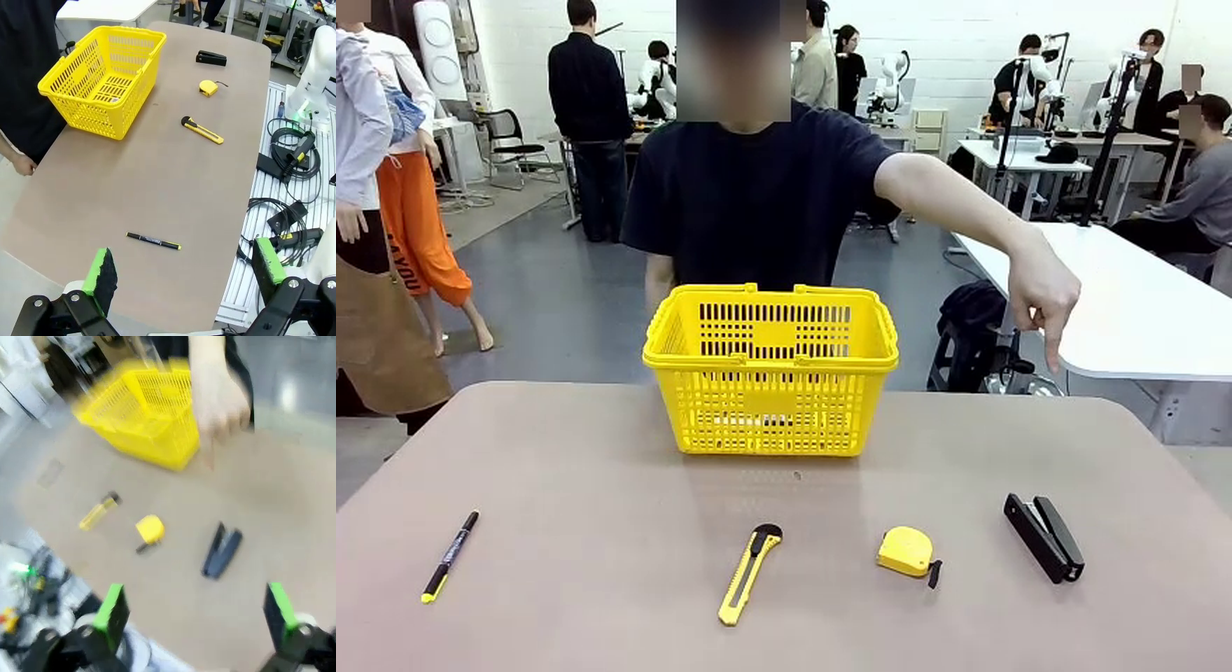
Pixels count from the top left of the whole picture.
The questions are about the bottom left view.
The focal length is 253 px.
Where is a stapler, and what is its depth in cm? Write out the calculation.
Position in the image: (221, 549)
Opposite edges: (210, 548), (232, 557)
Size in the image = √((232 - 210)² + (557 - 548)²) = 24 px
Real size ≈ 4.9 cm
Depth = focal length · real size / size in the image = 253 · 4.9 / 24 = 51.7 cm
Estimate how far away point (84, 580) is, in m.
0.609
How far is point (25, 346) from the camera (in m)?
1.454
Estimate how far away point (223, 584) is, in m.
0.506
